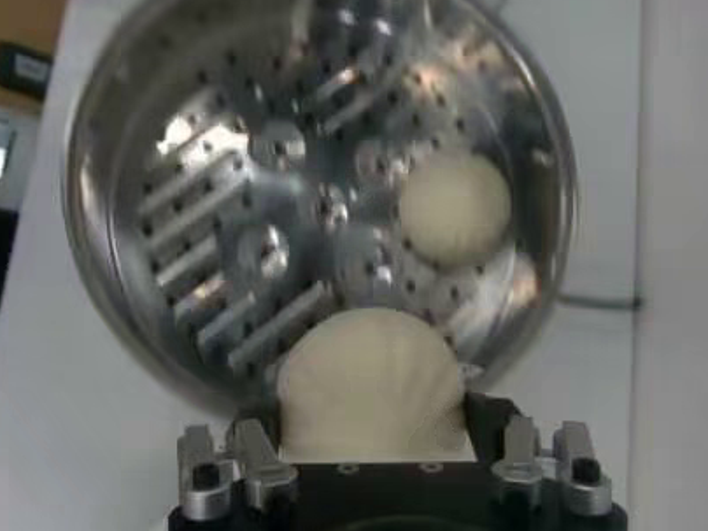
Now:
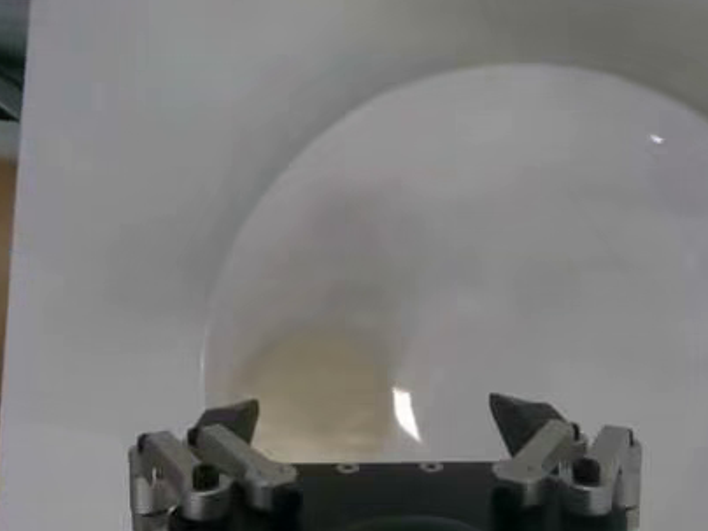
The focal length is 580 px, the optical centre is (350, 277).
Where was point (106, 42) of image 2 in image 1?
[16, 463]
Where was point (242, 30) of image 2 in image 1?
[102, 453]
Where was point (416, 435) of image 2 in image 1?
out of view
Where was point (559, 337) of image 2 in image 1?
out of view
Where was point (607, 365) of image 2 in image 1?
out of view
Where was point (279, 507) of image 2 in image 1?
on the gripper
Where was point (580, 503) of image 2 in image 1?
on the gripper
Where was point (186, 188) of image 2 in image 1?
out of view
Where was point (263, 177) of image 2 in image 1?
out of view
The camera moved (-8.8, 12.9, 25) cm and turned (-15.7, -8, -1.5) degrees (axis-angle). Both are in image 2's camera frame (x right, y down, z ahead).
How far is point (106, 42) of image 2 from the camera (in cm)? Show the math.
Match in image 1: (16, 463)
Lens distortion: small
Corrected for the turn = (16, 463) rotated by (15.7, 8, 1.5) degrees = (126, 285)
Shift in y = 285 - 42 = 243 px
Pixels from centre = 285 - 277 = 8 px
Depth = (focal length * move down - pixels from centre * move ahead) / shift = (580 * 12.9 - 8 * 25) / 243 = (7482 - 200) / 243 = 7282 / 243 = 30.0 cm
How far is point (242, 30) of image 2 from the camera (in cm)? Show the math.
Match in image 1: (102, 453)
Lens distortion: small
Corrected for the turn = (102, 453) rotated by (15.7, 8, 1.5) degrees = (199, 280)
Shift in y = 280 - 30 = 250 px
Pixels from centre = 280 - 277 = 3 px
Depth = (focal length * move down - pixels from centre * move ahead) / shift = (580 * 12.9 - 3 * 25) / 250 = (7482 - 75) / 250 = 7407 / 250 = 29.6 cm
